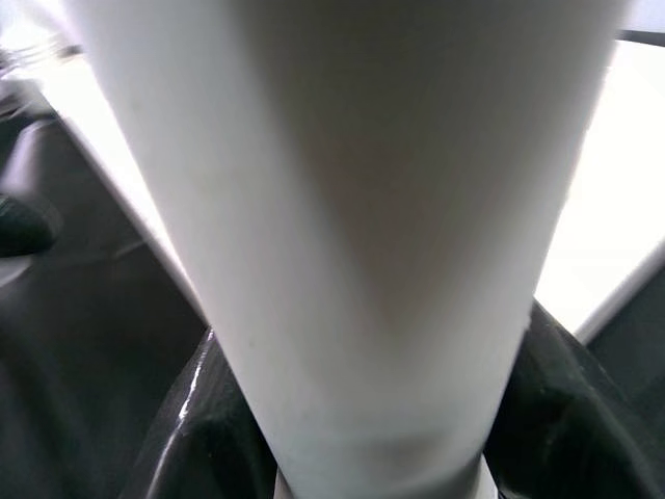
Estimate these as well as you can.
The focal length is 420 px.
Seen from the camera, the spot at (548, 327) lies further off than the spot at (483, 38) by about 2.3 cm.
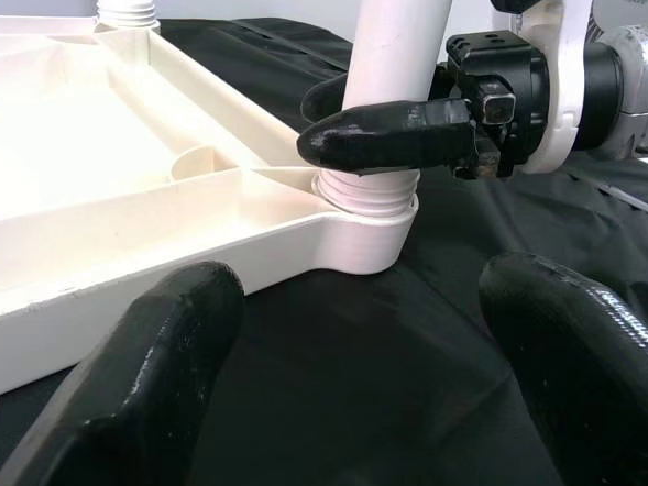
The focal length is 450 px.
Seen from the camera, the spot at (396, 416) lies further off than the spot at (626, 309) by about 11.6 cm.
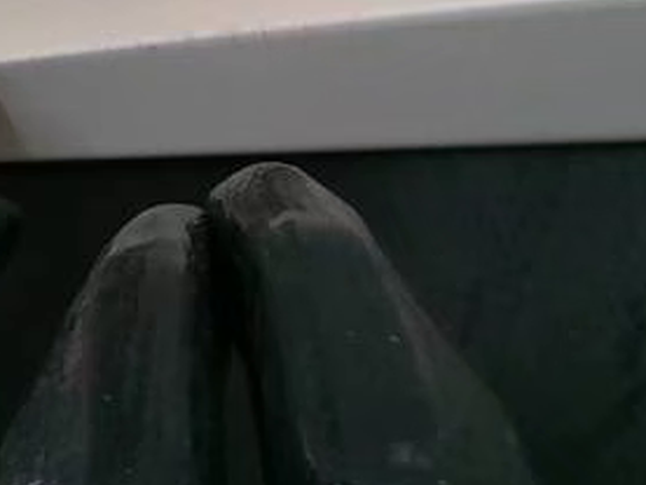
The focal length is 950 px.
Seen from the camera, the spot at (621, 158) lies further off than the spot at (300, 190) by about 7.7 cm.
